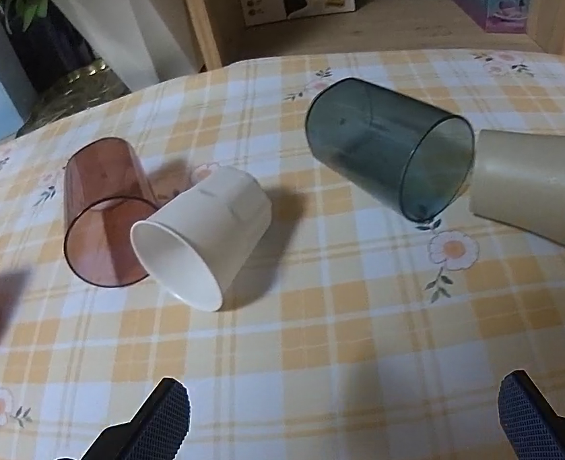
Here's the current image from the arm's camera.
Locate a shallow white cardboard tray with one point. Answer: not in this picture
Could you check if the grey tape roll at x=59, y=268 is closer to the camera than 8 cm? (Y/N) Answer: no grey tape roll visible
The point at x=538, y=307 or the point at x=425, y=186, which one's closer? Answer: the point at x=538, y=307
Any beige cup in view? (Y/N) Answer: Y
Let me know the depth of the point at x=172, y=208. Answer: approx. 21.4 cm
